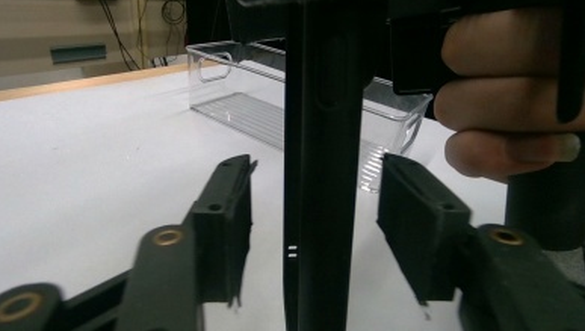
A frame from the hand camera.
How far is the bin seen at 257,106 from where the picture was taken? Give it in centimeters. 33.8 cm
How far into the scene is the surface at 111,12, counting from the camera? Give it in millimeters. 1338 mm
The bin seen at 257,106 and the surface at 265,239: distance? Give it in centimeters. 15.9 cm
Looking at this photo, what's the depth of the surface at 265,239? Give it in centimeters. 22.6 cm
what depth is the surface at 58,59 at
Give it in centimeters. 126.6 cm
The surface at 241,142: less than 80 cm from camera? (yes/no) yes
